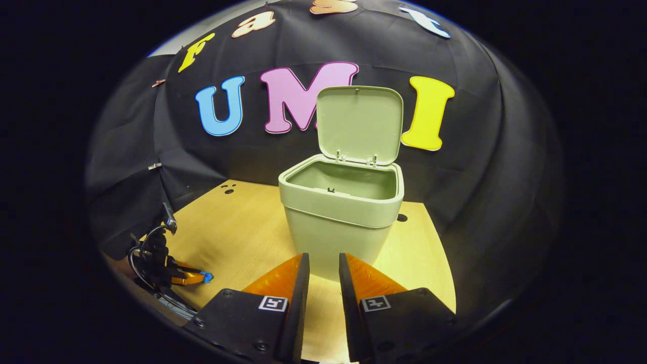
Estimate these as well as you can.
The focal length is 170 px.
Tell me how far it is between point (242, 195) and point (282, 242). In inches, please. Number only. 15.8
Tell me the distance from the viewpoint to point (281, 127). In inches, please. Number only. 21.3
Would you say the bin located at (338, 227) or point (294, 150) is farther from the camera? point (294, 150)
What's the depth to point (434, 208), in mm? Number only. 619
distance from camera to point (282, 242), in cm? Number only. 46.4
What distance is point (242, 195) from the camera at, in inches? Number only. 28.4
